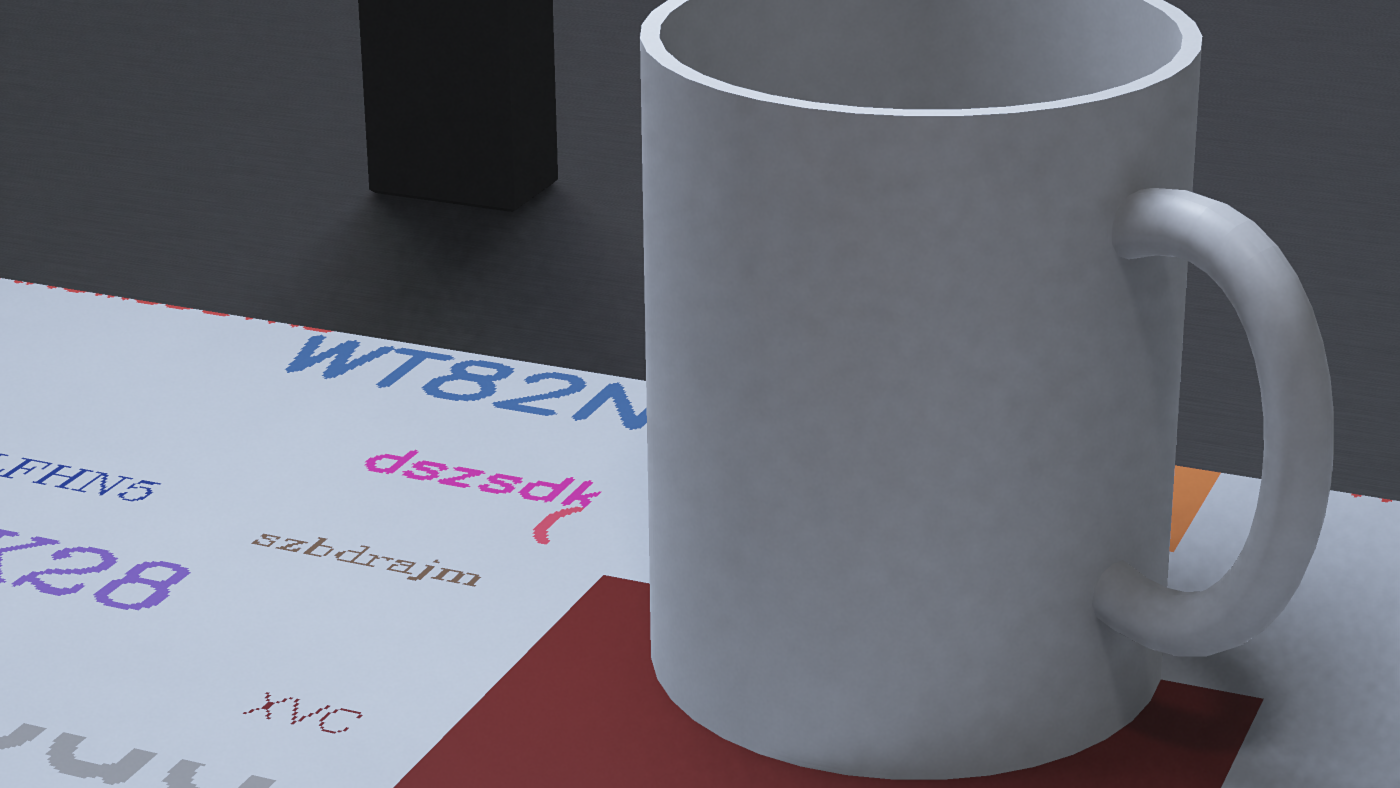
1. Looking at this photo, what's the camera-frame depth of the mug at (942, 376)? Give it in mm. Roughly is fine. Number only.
417
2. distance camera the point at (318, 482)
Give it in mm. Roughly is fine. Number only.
548
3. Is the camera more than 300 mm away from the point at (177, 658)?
Yep
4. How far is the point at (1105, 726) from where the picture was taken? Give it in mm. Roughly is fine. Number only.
455
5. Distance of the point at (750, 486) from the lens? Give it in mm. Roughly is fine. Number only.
435
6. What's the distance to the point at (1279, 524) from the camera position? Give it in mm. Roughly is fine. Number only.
411
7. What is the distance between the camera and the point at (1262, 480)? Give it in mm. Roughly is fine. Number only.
413
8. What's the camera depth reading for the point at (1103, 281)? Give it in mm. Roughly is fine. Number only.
420
